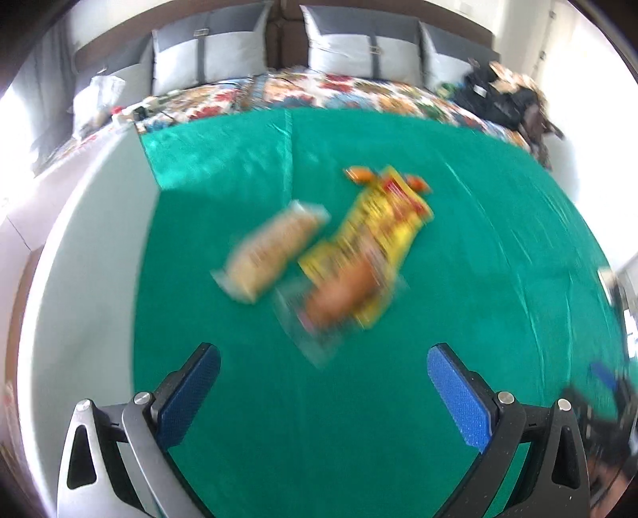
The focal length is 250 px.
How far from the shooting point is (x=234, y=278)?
172 millimetres

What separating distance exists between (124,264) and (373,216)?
22.8 cm

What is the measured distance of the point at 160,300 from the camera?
0.17 meters

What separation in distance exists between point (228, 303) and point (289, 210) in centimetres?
10.8

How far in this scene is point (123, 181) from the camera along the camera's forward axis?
0.16 metres

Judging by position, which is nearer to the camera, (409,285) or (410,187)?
(409,285)

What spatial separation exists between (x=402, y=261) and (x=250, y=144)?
26.0cm

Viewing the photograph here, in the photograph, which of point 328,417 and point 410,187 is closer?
point 328,417

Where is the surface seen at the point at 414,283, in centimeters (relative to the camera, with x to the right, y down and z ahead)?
(7.8, 0.8, 19.7)

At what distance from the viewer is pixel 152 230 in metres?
0.21

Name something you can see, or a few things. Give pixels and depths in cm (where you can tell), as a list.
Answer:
- pale tan packet (271,255): 18.4 cm
- yellow pouch (379,222): 21.3 cm
- white panel (92,255)

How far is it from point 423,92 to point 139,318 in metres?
1.24

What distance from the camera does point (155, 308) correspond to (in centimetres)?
16.8

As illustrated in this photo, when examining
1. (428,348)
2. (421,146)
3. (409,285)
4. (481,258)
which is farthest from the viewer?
(421,146)

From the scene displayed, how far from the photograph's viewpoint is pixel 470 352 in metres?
0.17

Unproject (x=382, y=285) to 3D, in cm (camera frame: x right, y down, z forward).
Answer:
(4.6, 0.8, 18.5)

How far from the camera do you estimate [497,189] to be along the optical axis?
0.965ft

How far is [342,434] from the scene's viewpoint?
0.13 metres
